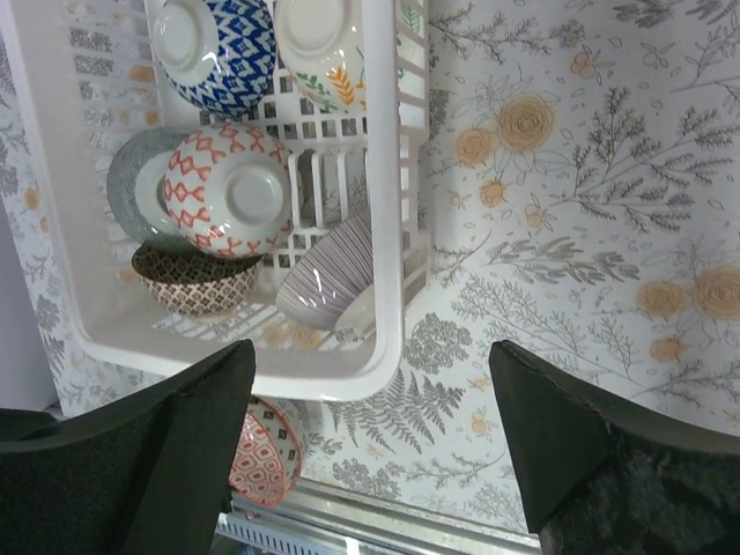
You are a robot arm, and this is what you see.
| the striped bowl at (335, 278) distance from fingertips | 15.9 centimeters. |
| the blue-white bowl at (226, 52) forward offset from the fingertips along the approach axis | 29.7 centimeters. |
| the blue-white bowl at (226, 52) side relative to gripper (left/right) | Left. |
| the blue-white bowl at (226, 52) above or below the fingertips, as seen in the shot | Above. |
